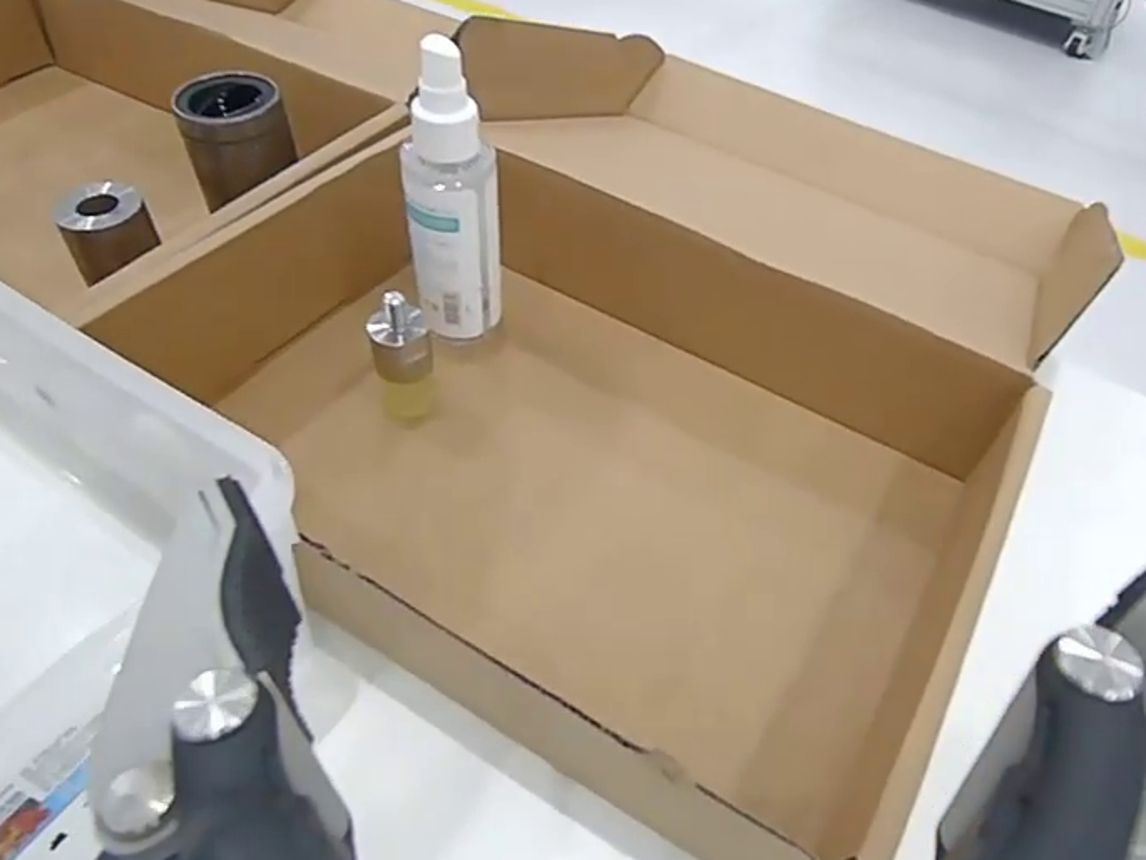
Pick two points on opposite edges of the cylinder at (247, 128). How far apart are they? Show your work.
Actual span ≈ 5.0 cm
Edge pixels: (188, 151), (287, 113)
Span in the image = √((287 − 188)² + (151 − 113)²) = 106 px
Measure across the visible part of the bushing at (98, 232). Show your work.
Actual span ≈ 3.8 cm
Edge pixels: (67, 249), (145, 207)
Span in the image = √((145 − 67)² + (249 − 207)²) = 89 px
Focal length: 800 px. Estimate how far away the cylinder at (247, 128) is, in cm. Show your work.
Depth = focal length × actual span ÷ span in the image = 800 × 5.0 ÷ 106 = 37.7 cm
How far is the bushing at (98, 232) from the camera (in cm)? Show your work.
Depth = focal length × actual span ÷ span in the image = 800 × 3.8 ÷ 89 = 34.2 cm
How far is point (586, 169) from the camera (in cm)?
40.7
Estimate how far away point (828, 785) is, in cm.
27.8
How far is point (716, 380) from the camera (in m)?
0.402
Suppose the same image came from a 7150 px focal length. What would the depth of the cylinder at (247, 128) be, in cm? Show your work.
Depth = focal length × actual span ÷ span in the image = 7150 × 5.0 ÷ 106 = 337.3 cm
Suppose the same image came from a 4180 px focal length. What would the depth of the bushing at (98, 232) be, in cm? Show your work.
Depth = focal length × actual span ÷ span in the image = 4180 × 3.8 ÷ 89 = 178.5 cm
